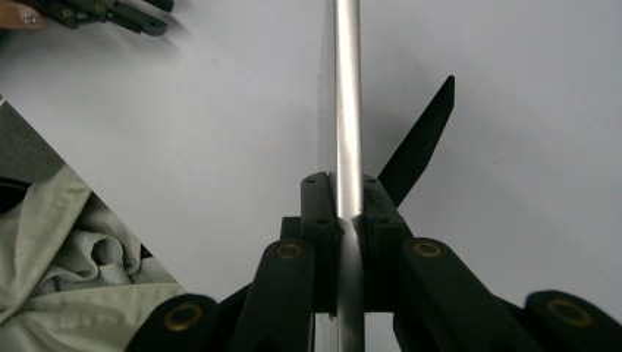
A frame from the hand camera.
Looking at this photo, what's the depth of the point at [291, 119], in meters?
0.267 m or so.

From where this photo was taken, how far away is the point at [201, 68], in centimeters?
Maybe 28.1 cm.

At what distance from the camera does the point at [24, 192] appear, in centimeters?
It's 41.9 cm away.

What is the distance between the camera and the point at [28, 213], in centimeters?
It's about 37.9 cm away.

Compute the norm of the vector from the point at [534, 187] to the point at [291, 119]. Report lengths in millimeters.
Close to 194 mm.

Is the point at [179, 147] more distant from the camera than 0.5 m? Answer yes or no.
No

